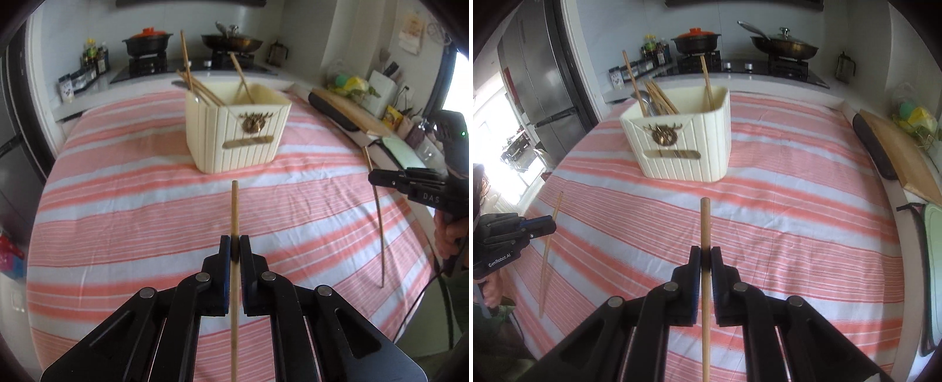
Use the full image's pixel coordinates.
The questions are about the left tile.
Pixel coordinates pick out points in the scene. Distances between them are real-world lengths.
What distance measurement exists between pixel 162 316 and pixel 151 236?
0.185 m

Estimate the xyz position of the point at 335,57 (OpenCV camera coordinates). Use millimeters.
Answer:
(565, -758, 666)

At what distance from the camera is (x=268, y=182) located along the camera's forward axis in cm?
31.5

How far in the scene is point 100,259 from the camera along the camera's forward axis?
0.185 metres

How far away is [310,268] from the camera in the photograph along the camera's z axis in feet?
0.726

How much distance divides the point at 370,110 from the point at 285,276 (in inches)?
39.38

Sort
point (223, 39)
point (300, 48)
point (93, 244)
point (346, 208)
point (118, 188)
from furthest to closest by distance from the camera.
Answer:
point (300, 48), point (223, 39), point (346, 208), point (118, 188), point (93, 244)

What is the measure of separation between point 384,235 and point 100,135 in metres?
0.688

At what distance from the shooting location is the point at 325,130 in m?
0.505

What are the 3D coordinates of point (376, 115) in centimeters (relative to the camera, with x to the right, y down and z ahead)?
(76.7, -42.5, 67.2)

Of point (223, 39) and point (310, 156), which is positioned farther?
point (223, 39)

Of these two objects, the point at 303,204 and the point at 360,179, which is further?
the point at 360,179

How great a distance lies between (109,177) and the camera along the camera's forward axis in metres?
0.272

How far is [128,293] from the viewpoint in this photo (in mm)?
169

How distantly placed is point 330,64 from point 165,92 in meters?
0.861

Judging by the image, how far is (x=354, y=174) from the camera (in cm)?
37.6

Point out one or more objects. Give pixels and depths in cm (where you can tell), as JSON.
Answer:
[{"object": "cream ribbed utensil box", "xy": [237, 131], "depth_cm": 26.1}, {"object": "wooden chopstick", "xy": [234, 206]}]

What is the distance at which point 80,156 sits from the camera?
0.970ft
